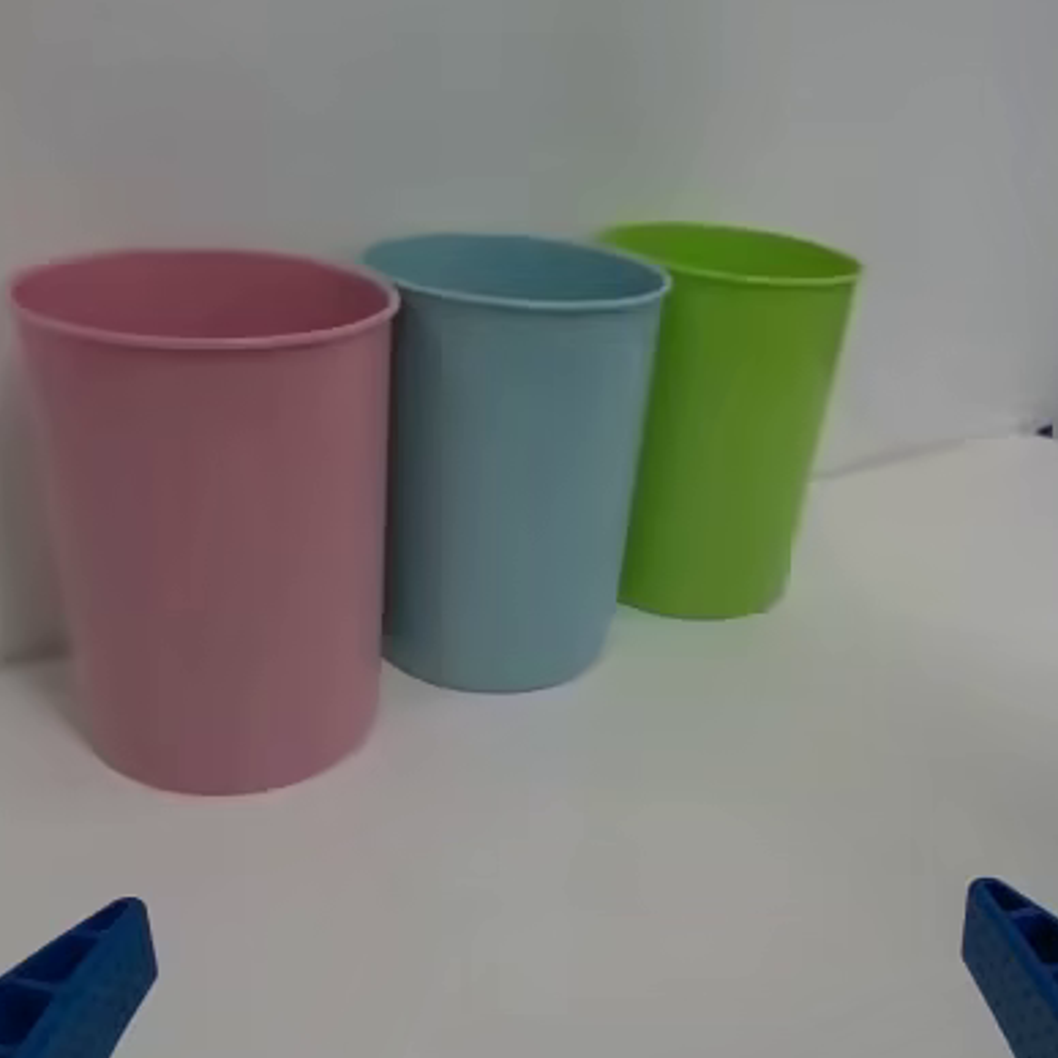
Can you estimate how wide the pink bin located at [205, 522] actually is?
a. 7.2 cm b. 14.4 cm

b

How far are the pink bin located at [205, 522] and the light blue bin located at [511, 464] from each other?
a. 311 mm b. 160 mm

b

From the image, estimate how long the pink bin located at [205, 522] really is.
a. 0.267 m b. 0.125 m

a

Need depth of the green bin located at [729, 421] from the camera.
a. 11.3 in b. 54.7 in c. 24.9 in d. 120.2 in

c

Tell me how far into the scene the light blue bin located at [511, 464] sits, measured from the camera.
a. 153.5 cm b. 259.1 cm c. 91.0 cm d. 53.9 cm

d

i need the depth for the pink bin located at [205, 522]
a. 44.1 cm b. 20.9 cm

a

